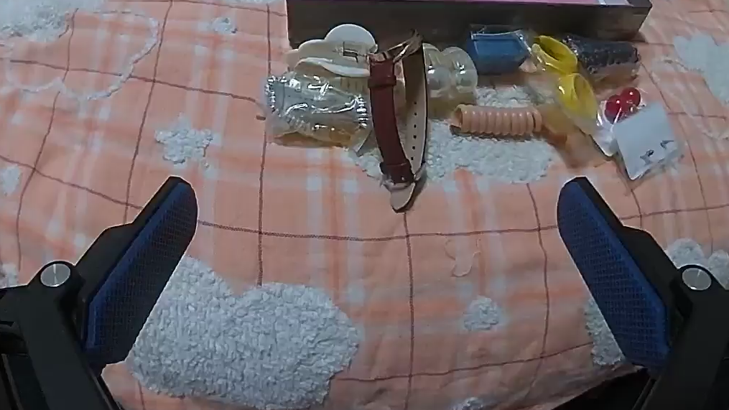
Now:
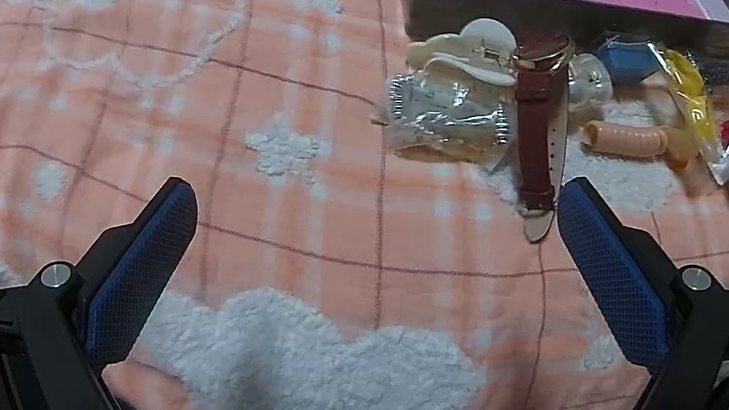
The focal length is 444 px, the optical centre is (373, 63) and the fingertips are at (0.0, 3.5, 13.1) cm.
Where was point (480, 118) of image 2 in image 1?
[343, 106]
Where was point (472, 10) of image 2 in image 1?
[338, 18]
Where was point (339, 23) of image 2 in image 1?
[233, 40]
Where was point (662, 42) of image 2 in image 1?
[533, 30]
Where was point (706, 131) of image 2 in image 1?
[576, 106]
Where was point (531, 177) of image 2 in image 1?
[388, 153]
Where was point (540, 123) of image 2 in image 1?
[388, 105]
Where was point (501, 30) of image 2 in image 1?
[361, 32]
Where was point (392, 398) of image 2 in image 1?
[281, 350]
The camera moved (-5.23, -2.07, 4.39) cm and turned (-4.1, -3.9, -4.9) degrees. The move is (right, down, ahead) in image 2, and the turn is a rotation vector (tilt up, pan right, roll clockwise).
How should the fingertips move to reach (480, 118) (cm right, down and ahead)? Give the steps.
Match in image 1: (343, 106)
Lens distortion: small
Without the rotation = (343, 106) rotated by (4.1, 3.9, 4.9) degrees = (371, 73)
Parallax in x = 371 - 480 = -109 px
Pixels from centre = 371 - 373 = -2 px
Depth = (focal length * move right - pixels from centre * move ahead) / parallax = (444 * (-5.23) - (-2) * 4.39) / (-109) = (-2322.12 - (-8.78)) / (-109) = -2313.34 / (-109) = 21.2 cm
Right of the camera = (x - centre x) * depth / focal length = (480 - 373) * 21.2 / 444 = 5.1 cm
Down from the camera = (y - centre y) * depth / focal length = (118 - 63) * 21.2 / 444 = 2.6 cm
Offset = (right, down, depth) - fingertips = (5.1, 2.6, 21.2) - (0.0, 3.5, 13.1) = (5.1, -0.9, 8.1) cm
Between the fingers? no
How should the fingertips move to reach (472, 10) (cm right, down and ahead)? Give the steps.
Match in image 1: (338, 18)
Lens distortion: small
Without the rotation = (338, 18) rotated by (4.1, 3.9, 4.9) degrees = (373, -16)
Parallax in x = 373 - 472 = -99 px
Pixels from centre = 373 - 373 = 0 px
Depth = (focal length * move right - pixels from centre * move ahead) / parallax = (444 * (-5.23) - 0 * 4.39) / (-99) = (-2322.12 - 0) / (-99) = -2322.12 / (-99) = 23.5 cm
Right of the camera = (x - centre x) * depth / focal length = (472 - 373) * 23.5 / 444 = 5.2 cm
Down from the camera = (y - centre y) * depth / focal length = (10 - 63) * 23.5 / 444 = -2.8 cm
Offset = (right, down, depth) - fingertips = (5.2, -2.8, 23.5) - (0.0, 3.5, 13.1) = (5.2, -6.3, 10.4) cm
Between the fingers? no
